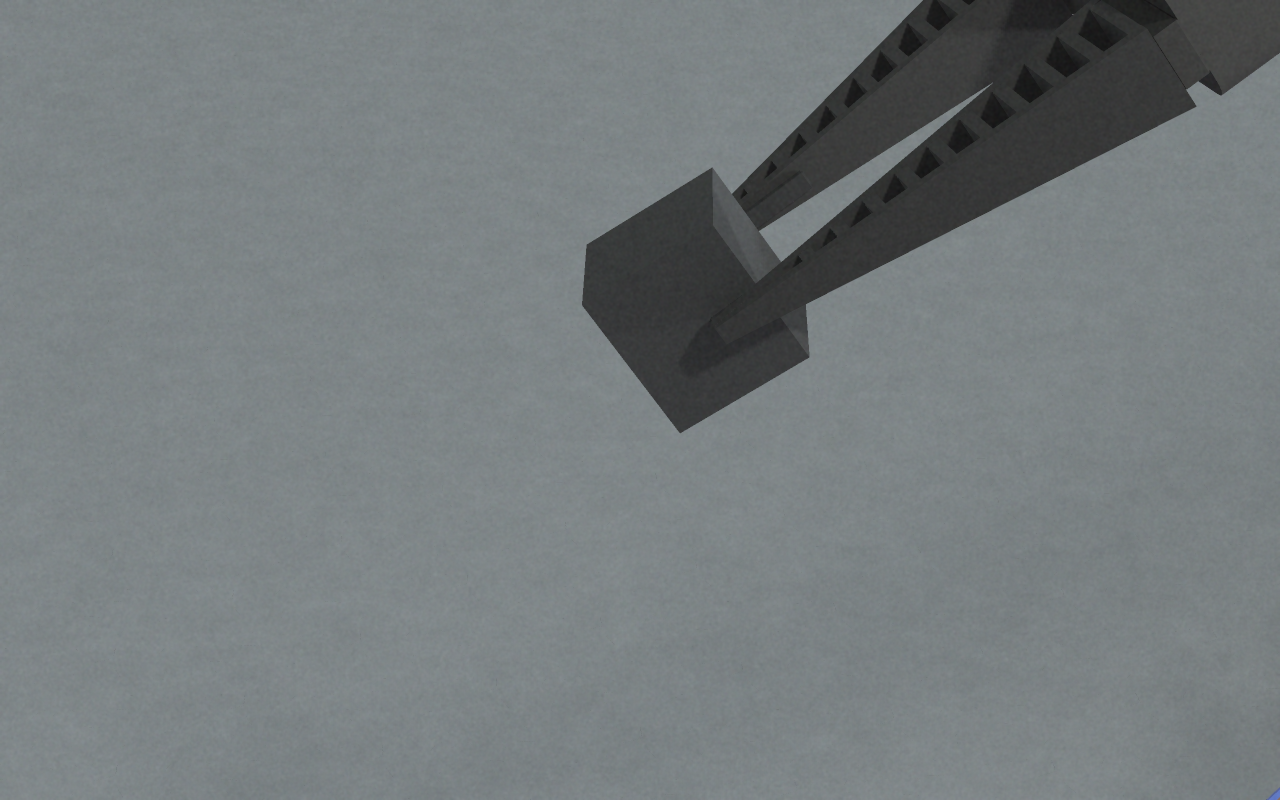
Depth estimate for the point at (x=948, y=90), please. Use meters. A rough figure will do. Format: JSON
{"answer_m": 0.6}
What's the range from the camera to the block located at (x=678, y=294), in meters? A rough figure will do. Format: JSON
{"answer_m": 0.6}
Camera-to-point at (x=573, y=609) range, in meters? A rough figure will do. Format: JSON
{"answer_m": 3.1}
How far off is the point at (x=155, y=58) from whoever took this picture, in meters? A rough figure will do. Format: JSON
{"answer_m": 5.1}
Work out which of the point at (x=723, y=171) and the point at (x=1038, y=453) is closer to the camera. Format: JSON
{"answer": "point at (x=1038, y=453)"}
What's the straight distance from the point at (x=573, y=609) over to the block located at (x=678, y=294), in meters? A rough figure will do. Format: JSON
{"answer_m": 2.5}
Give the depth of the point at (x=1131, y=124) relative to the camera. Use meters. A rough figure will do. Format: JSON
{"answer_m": 0.5}
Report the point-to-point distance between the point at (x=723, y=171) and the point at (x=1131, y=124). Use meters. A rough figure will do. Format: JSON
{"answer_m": 3.9}
